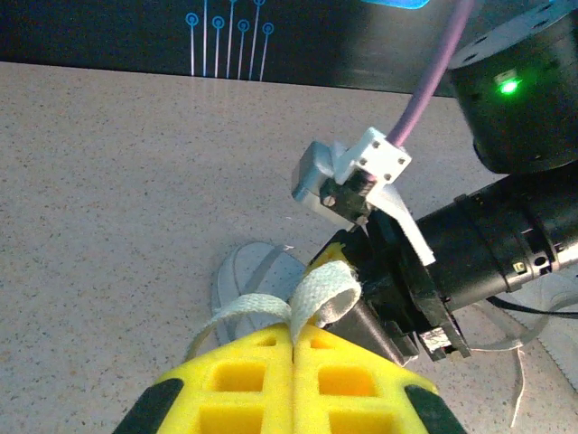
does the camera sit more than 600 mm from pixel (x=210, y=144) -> no
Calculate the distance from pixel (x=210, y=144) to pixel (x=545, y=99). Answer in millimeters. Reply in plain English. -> Pixel (x=210, y=144) and pixel (x=545, y=99) sit about 394 mm from each other.
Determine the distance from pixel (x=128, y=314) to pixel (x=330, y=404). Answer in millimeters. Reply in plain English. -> Taking depth into account, pixel (x=128, y=314) and pixel (x=330, y=404) are 306 mm apart.
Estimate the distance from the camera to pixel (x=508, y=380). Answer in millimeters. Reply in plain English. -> The distance between the camera and pixel (x=508, y=380) comes out to 350 mm.
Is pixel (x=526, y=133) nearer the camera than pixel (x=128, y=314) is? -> yes
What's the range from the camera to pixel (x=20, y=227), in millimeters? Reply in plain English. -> The image puts pixel (x=20, y=227) at a depth of 347 mm.
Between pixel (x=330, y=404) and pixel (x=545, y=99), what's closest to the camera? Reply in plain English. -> Of pixel (x=330, y=404) and pixel (x=545, y=99), the lower depth value goes to pixel (x=330, y=404).
